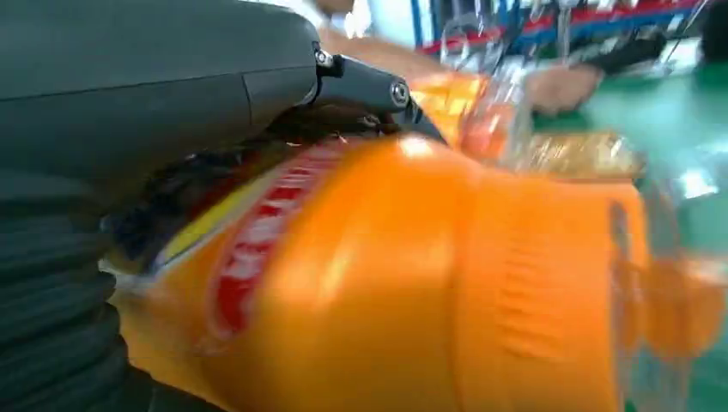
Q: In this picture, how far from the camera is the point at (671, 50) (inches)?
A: 23.4
